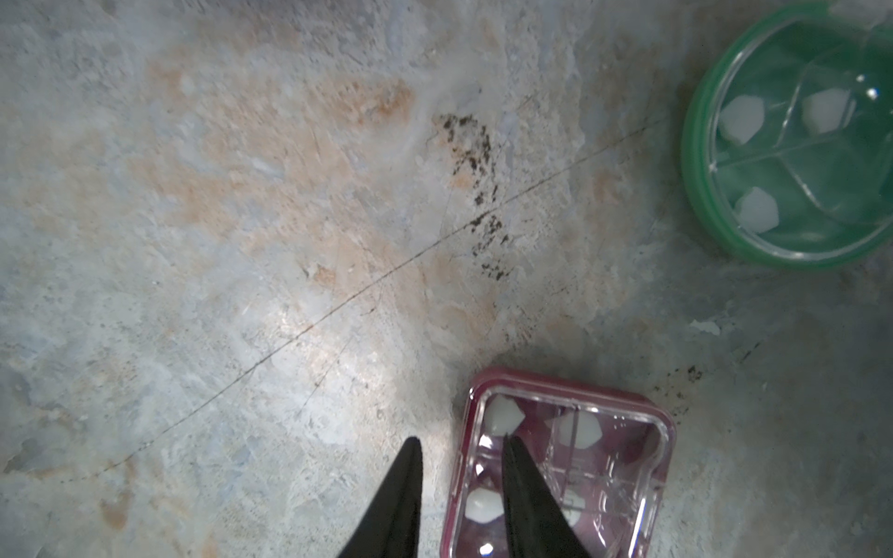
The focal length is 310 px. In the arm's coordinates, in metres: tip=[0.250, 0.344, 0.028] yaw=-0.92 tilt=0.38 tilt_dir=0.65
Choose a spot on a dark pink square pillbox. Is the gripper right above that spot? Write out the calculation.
Dark pink square pillbox: at (561, 463)
Spot straight below the gripper: (453, 415)
Gap right in the picture ≈ 0.037 m
Gap up in the picture ≈ -0.011 m
Picture right, in the arm's axes = (cos(yaw), sin(yaw)) = (cos(-0.92), sin(-0.92)) = (0.606, -0.796)
Picture up, in the arm's axes = (-sin(yaw), cos(yaw)) = (0.796, 0.606)
Move = gap right × picture right + gap up × picture up = 0.037 × (0.606, -0.796) + (-0.011) × (0.796, 0.606) = (0.014, -0.036) m
Goal = tip + move = (0.250, 0.344) + (0.014, -0.036) = (0.264, 0.308) m
Distance to move = √(0.014² + (-0.036)²) = 0.039 m
Lined up (within 0.02 m)? 0.039 ≥ 0.02, so no
